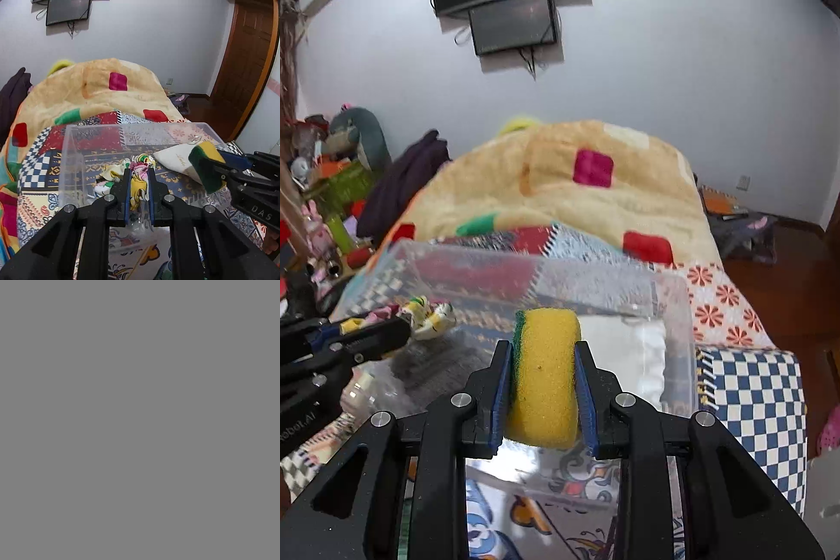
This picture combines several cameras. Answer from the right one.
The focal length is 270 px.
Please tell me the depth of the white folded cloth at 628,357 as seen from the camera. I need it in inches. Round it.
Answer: 7
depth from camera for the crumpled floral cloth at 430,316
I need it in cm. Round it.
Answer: 17
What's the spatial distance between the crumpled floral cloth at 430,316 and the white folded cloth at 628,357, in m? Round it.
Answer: 0.14
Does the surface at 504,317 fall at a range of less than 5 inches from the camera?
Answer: No
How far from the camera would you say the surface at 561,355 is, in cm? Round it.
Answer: 11
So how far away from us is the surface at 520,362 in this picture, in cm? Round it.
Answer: 11
